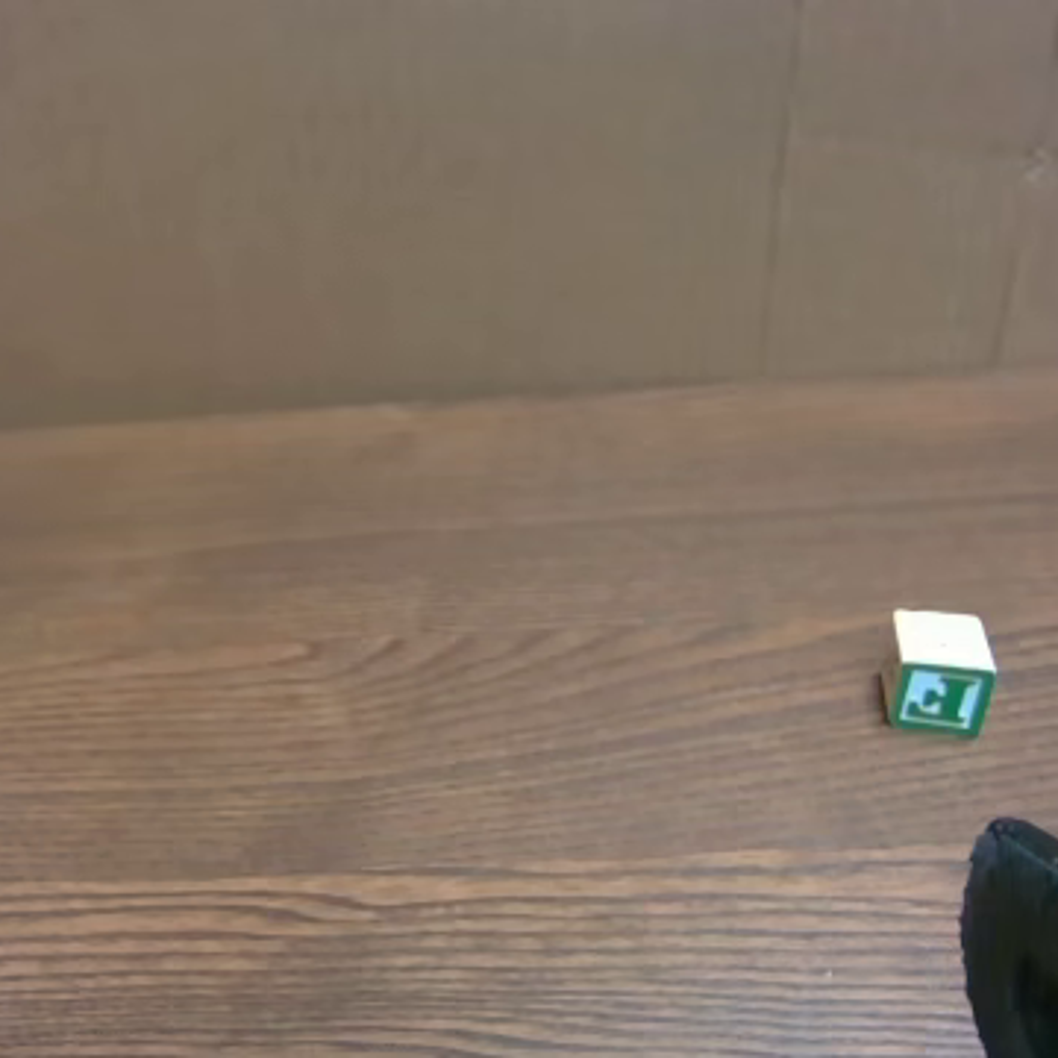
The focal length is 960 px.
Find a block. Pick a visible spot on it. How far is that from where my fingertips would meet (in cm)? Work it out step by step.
Where the fingertips would meet: at (449, 869), depth ≈ 9.5 cm
Block: at (941, 677), depth ≈ 32.1 cm
Ahead = object depth - fingertip depth = 32.1 - 9.5 = 22.6 cm
Right of the fingertips ≈ 16.4 cm
Down from the fingertips ≈ 1.6 cm
Total distance = sqrt(ahead^2 + right^2 + down^2) = sqrt(22.6^2 + 16.4^2 + 1.6^2) = 28.0 cm
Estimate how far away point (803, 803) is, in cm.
30.7
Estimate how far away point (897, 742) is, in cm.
32.7
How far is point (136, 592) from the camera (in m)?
0.448
